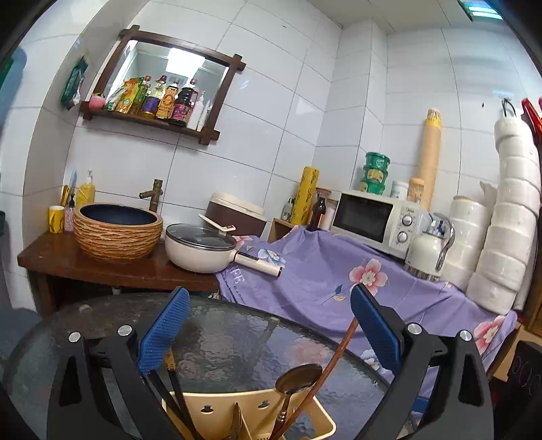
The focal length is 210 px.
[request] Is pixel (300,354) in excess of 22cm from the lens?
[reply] yes
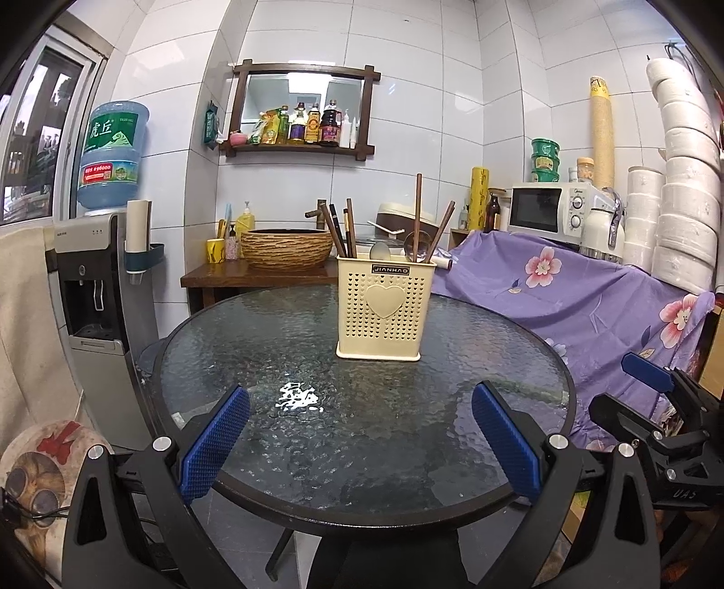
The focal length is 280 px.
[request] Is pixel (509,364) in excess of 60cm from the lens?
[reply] no
